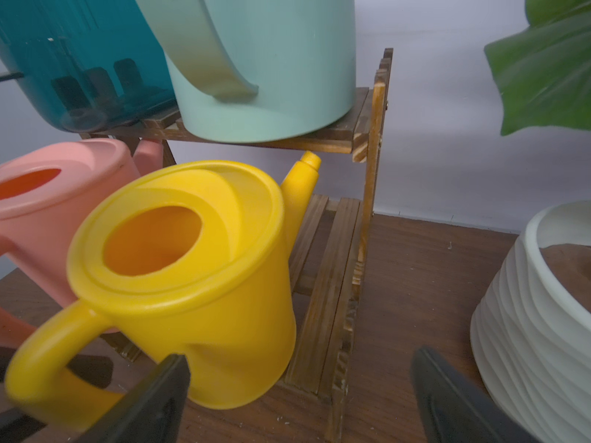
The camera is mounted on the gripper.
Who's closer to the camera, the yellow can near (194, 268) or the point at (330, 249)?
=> yellow can near (194, 268)
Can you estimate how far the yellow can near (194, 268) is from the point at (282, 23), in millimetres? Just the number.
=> 108
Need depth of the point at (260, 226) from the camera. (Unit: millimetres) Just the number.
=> 112
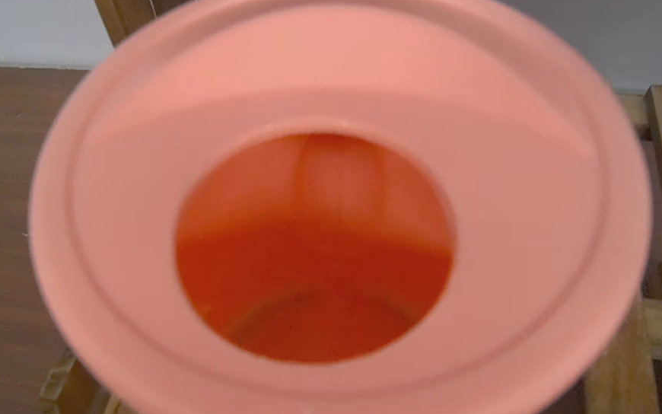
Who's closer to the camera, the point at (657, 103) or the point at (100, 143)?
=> point at (100, 143)
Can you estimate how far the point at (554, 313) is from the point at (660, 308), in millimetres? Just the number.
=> 157
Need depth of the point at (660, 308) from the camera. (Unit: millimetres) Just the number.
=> 197
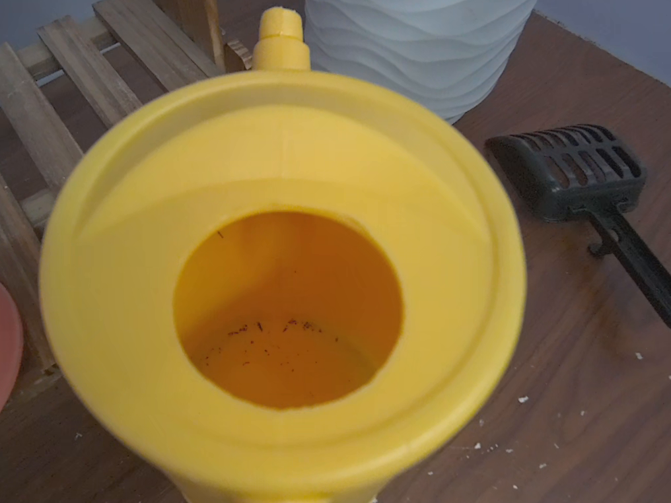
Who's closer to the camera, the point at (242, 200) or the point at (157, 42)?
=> point at (242, 200)
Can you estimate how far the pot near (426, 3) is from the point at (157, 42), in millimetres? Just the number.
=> 194
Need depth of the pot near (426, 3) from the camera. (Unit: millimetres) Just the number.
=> 344
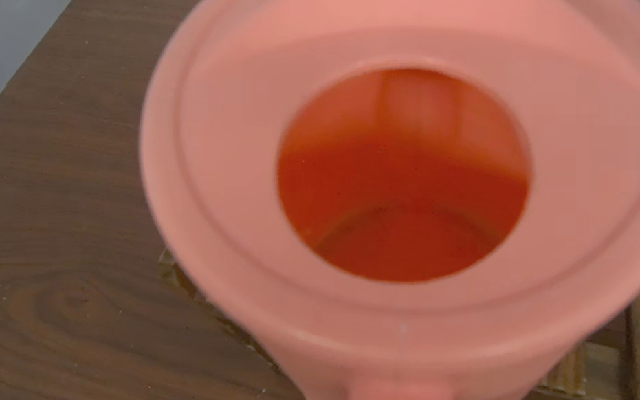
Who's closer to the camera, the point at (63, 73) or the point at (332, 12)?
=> point at (332, 12)
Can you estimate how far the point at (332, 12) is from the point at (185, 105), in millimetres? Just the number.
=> 35
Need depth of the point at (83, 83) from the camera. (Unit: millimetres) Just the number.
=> 508
